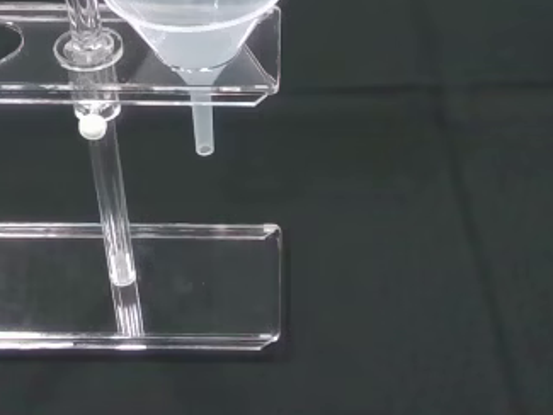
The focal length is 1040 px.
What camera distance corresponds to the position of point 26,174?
723mm

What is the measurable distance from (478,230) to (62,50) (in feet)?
1.01

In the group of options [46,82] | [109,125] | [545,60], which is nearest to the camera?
[46,82]

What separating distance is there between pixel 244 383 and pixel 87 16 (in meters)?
0.23

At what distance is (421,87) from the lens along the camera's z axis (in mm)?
794

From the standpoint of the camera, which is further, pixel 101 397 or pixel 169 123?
pixel 169 123

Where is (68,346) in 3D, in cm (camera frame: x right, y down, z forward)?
(-12.1, 8.1, 61.7)

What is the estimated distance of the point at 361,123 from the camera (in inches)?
30.03

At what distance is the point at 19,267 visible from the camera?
66.0 cm

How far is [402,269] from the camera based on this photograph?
65.9 cm

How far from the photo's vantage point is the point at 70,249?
671 mm

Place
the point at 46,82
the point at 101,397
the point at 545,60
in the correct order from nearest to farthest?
the point at 46,82 < the point at 101,397 < the point at 545,60

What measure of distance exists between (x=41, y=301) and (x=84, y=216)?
76 mm

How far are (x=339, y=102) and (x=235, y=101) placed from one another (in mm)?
289

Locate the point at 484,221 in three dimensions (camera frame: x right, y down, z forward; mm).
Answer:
(137, 9, 690)

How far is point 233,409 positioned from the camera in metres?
0.59

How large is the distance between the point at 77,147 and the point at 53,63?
235 millimetres

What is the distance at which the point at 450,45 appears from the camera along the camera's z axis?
0.83 m

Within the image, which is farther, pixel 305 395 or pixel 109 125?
pixel 305 395

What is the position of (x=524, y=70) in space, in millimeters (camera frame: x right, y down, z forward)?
(194, -107, 809)

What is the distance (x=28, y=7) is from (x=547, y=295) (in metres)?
0.35

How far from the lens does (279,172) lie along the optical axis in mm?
725

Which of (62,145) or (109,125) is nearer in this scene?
(109,125)
